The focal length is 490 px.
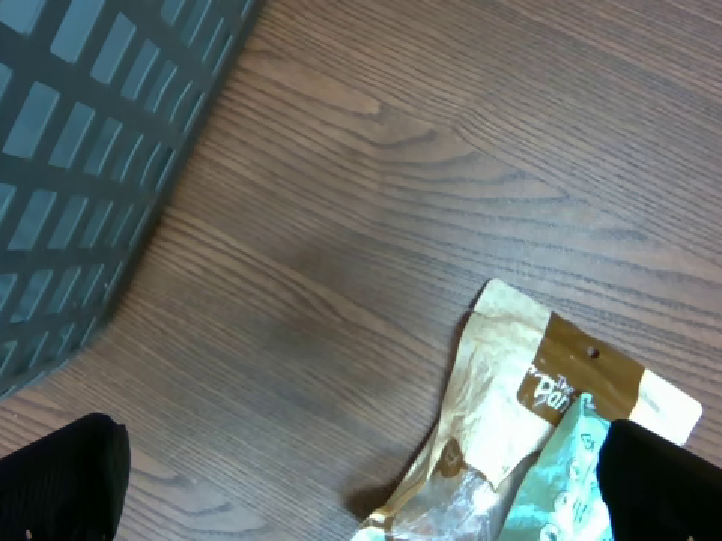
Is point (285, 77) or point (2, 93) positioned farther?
point (285, 77)

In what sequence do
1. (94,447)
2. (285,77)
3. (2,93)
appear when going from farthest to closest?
(285,77) > (2,93) > (94,447)

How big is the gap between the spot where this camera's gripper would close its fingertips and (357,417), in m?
0.236

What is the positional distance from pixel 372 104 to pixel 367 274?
4.36 inches

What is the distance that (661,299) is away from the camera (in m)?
0.307

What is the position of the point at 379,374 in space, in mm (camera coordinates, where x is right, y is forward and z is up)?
(12, 321, -69)

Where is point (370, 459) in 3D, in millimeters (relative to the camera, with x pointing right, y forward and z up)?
(6, 323, -125)

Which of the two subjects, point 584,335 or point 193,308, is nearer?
point 584,335

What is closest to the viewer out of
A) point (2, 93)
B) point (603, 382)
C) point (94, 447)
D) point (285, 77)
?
point (94, 447)

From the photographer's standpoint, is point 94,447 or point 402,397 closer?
point 94,447

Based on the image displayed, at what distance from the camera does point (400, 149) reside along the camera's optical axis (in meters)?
0.318

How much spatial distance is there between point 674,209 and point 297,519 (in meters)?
0.317

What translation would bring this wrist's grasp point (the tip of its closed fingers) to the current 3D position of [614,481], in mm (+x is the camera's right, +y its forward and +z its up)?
(50, -4, -6)

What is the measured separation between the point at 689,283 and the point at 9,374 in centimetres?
38.2

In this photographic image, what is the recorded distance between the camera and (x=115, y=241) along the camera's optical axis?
0.266 meters

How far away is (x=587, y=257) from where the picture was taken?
12.21 inches

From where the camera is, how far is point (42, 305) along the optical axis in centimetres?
22.5

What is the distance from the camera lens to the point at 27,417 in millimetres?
341

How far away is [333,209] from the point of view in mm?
322

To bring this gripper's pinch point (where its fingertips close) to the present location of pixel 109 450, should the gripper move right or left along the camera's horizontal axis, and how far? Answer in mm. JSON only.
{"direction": "left", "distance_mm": 46}

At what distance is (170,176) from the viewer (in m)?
0.304

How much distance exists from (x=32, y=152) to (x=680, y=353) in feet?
1.173

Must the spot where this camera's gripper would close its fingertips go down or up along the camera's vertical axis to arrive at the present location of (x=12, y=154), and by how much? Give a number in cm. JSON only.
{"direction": "up", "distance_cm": 7.3}

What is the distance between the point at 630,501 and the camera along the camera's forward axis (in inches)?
3.37

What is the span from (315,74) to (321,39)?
0.023 meters

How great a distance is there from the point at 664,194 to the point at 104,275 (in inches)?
13.45

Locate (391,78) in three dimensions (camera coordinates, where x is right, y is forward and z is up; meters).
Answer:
(0.020, 0.318, 0.125)
